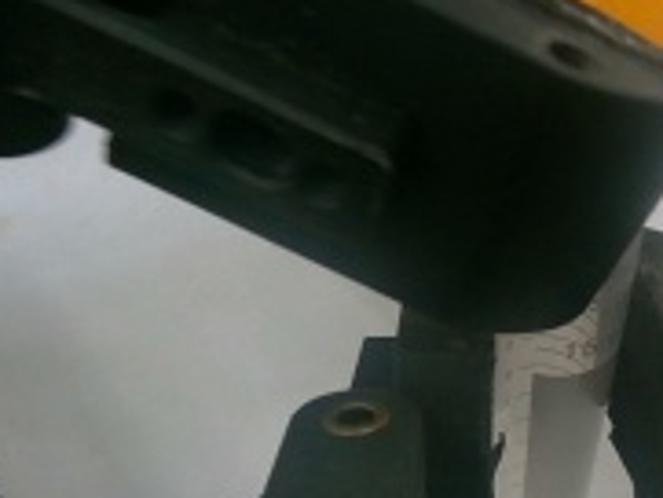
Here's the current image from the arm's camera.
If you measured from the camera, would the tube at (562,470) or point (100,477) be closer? tube at (562,470)
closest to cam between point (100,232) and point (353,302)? point (353,302)
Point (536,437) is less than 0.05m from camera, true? No.
